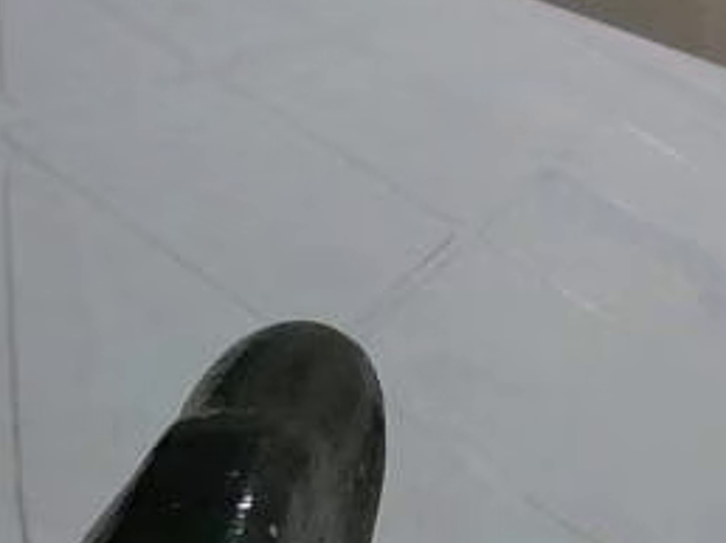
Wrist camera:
farther from camera (the spot at pixel <696, 310> vs the spot at pixel <220, 254>) - the spot at pixel <696, 310>
the spot at pixel <688, 493> observed depth - 28.1 centimeters
depth to the spot at pixel <187, 448> - 7.7 centimeters
depth to the spot at pixel <336, 153> - 40.1 centimeters
